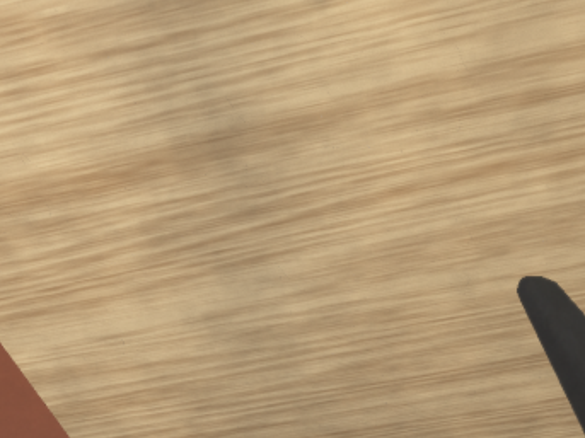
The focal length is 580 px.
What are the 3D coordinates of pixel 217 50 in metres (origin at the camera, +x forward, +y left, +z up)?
(0.362, 0.048, 0.109)

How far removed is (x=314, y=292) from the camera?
1.642 feet

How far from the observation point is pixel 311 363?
55.8cm

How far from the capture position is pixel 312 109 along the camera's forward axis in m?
0.393

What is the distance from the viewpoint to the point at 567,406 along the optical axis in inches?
24.41

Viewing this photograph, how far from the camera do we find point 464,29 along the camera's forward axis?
0.363 m

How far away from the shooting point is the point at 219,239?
0.459 meters

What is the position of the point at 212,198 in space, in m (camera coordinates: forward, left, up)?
(0.434, 0.061, 0.016)

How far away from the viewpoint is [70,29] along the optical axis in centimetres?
34.8

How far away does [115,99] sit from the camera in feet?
1.244

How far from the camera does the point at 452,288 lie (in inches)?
19.95
